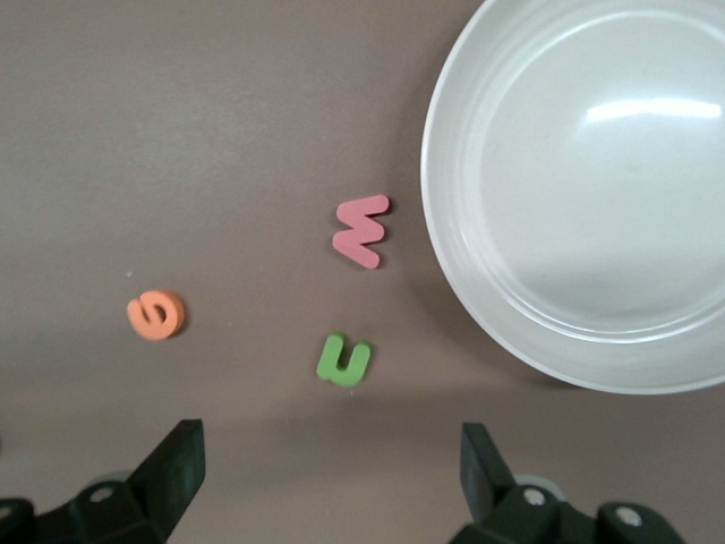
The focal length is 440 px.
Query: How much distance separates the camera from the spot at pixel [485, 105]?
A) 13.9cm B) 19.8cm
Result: B) 19.8cm
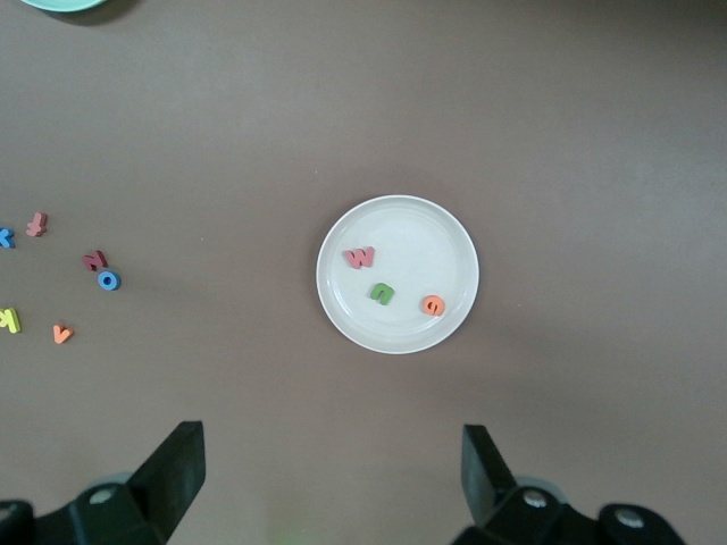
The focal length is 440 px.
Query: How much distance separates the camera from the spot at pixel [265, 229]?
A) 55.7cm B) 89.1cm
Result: A) 55.7cm
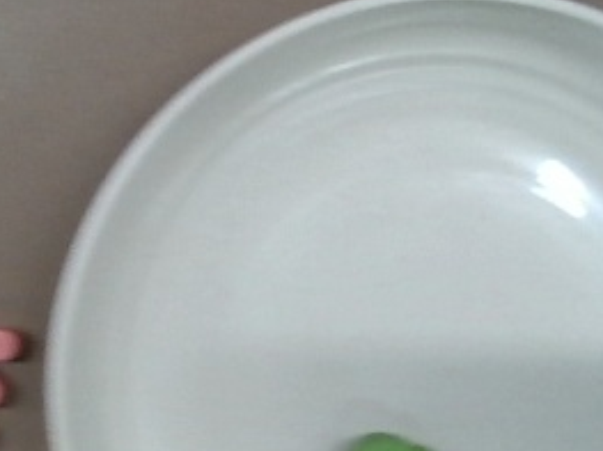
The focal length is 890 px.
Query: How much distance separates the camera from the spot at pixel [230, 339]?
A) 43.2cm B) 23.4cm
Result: B) 23.4cm
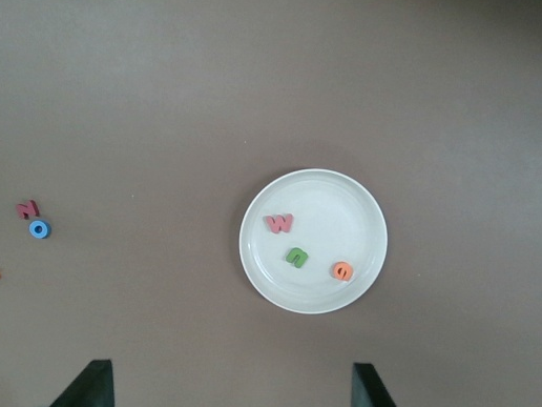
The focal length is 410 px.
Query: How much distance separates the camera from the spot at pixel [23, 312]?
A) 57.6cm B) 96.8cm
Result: A) 57.6cm
